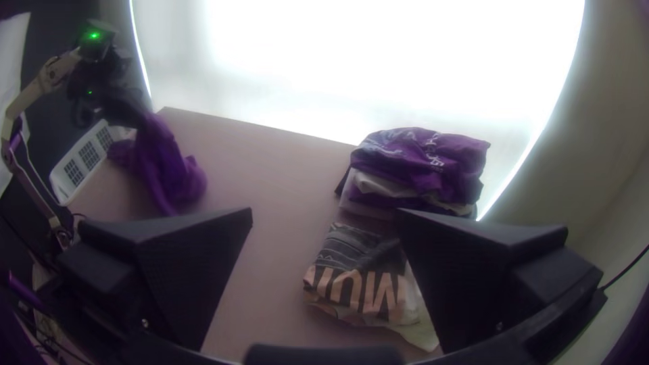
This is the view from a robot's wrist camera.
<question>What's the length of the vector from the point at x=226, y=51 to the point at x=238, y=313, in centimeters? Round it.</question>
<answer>84cm</answer>
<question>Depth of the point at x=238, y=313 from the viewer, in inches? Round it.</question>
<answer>13in</answer>
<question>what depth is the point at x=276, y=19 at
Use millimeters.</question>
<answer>642mm</answer>
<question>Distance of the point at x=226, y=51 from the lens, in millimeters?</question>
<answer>761mm</answer>
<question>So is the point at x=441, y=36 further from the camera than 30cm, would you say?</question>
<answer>Yep</answer>
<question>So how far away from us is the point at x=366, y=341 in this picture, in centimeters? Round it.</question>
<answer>31cm</answer>
